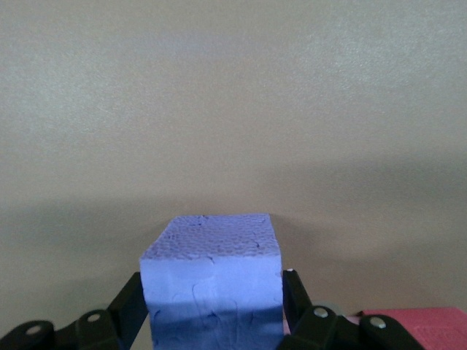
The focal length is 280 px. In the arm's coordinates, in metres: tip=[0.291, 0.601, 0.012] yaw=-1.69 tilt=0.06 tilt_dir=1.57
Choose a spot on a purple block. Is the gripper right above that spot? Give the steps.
Purple block: at (211, 269)
Spot straight below the gripper: (216, 278)
Gap right in the picture: about 0.003 m
Gap up in the picture: about 0.026 m
Picture right, in the arm's axes = (cos(yaw), sin(yaw)) = (cos(-1.69), sin(-1.69)) = (-0.119, -0.993)
Picture up, in the arm's axes = (-sin(yaw), cos(yaw)) = (0.993, -0.119)
Move = gap right * picture right + gap up * picture up = 0.003 * (-0.119, -0.993) + 0.026 * (0.993, -0.119) = (0.025, -0.006) m
Goal = tip + move = (0.291, 0.601) + (0.025, -0.006) = (0.316, 0.595) m
Length of the move = sqrt(0.025^2 + (-0.006)^2) = 0.026 m
Lined up (within 0.02 m)? 0.026 >= 0.02, so no
